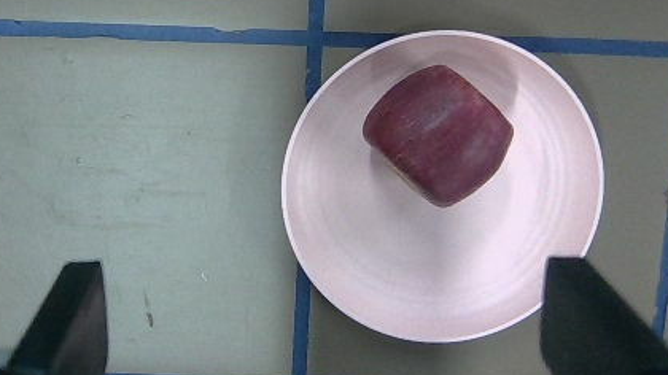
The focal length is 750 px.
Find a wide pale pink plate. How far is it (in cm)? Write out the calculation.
Pixel: (376, 270)
Opposite edges: (336, 307), (544, 63)
Apparent size = √((544 - 336)² + (307 - 63)²) = 321 px
True size ≈ 19.9 cm
Depth = focal length · true size / apparent size = 750 · 19.9 / 321 = 46.5 cm
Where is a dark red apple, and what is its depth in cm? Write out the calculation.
Pixel: (438, 134)
Opposite edges: (392, 85), (487, 180)
Apparent size = √((487 - 392)² + (180 - 85)²) = 134 px
True size ≈ 7.4 cm
Depth = focal length · true size / apparent size = 750 · 7.4 / 134 = 41.4 cm
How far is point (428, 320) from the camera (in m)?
0.484
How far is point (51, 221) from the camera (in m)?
0.495
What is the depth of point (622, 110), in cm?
47.8
